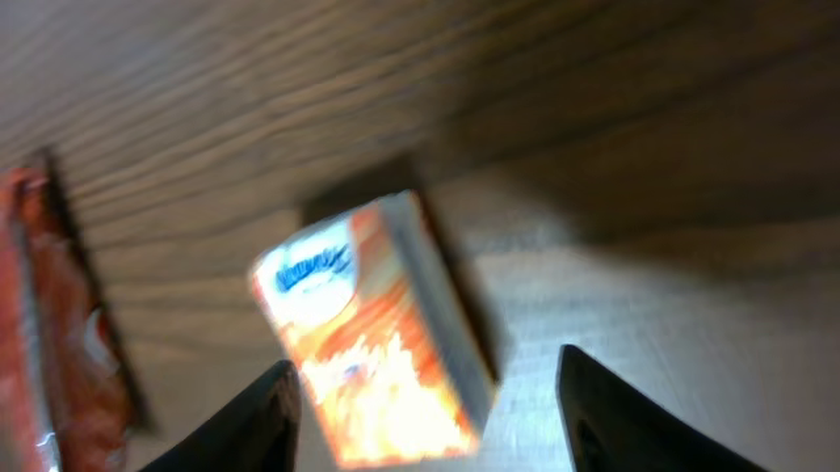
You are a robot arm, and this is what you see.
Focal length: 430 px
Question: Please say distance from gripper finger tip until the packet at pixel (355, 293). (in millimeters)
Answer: ~30 mm

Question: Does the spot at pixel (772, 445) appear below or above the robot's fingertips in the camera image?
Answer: below

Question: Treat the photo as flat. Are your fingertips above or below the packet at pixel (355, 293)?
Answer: below

